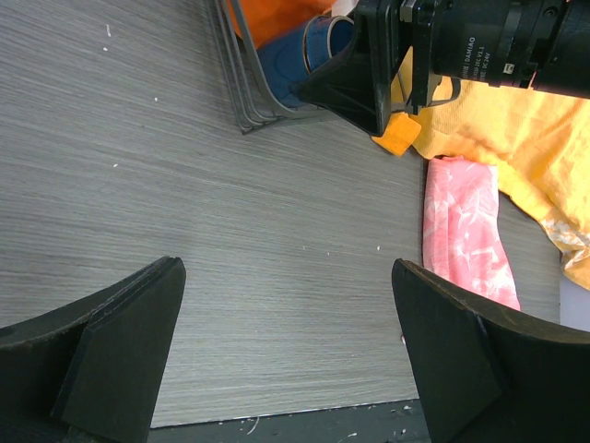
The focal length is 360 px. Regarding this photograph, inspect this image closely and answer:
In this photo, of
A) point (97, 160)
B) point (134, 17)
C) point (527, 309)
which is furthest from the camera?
point (527, 309)

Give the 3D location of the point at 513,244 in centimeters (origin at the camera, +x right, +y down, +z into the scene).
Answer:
(39.1, 3.7, 64.3)

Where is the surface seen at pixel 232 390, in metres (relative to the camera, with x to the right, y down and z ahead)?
(-0.061, 0.161, 0.347)

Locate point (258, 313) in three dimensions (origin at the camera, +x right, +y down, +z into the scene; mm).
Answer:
(-38, 91, 367)

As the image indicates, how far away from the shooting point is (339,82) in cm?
25.1

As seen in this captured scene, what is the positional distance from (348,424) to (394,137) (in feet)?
1.152

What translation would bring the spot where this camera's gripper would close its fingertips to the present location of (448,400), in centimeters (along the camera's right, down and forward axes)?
(4.5, 3.0, -5.1)

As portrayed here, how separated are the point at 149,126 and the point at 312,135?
0.589ft

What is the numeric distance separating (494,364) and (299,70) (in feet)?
0.908

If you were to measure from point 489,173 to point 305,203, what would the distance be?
1.017 ft

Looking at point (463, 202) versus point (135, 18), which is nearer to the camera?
point (135, 18)

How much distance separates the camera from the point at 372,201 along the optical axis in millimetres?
464

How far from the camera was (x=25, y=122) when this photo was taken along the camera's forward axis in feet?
0.903

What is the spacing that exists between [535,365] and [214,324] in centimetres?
31.1

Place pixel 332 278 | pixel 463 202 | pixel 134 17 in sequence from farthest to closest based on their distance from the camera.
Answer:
pixel 463 202 > pixel 332 278 > pixel 134 17

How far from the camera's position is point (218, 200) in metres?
0.354

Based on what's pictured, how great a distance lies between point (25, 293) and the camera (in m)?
0.267

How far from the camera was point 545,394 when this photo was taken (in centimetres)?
6.2

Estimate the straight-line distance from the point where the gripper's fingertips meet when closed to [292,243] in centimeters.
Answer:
24.6

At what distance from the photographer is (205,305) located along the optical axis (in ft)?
1.111

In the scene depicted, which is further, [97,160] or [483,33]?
[97,160]

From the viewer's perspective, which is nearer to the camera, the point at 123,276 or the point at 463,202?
the point at 123,276

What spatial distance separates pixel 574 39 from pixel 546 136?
17.44 inches

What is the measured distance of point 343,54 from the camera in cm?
22.5

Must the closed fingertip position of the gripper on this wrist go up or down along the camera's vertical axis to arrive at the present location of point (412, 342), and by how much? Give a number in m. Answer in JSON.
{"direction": "down", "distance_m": 0.024}

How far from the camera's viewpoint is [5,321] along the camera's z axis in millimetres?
260

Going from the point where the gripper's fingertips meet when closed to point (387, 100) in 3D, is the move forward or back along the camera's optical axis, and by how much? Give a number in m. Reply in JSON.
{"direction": "forward", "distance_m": 0.086}
